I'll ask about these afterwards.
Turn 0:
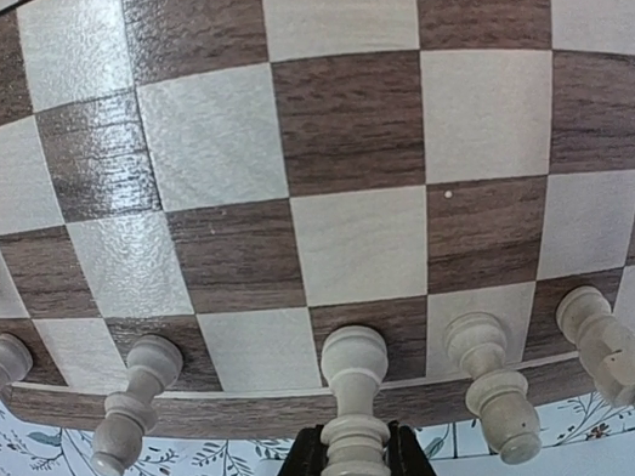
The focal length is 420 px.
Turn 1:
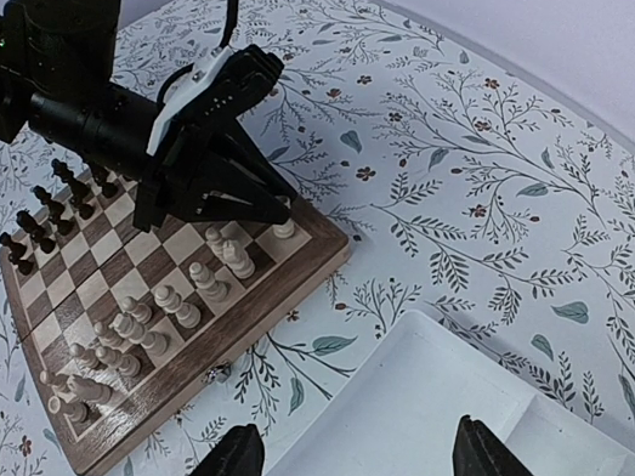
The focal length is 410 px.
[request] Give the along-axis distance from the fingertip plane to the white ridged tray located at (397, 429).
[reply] Approximately 11cm.
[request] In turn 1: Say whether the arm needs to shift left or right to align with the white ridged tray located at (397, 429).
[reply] Right, no doubt.
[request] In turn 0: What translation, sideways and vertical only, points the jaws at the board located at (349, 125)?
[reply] Just 0cm to the left and 7cm up.
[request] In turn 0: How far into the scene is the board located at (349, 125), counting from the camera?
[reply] Around 8cm.
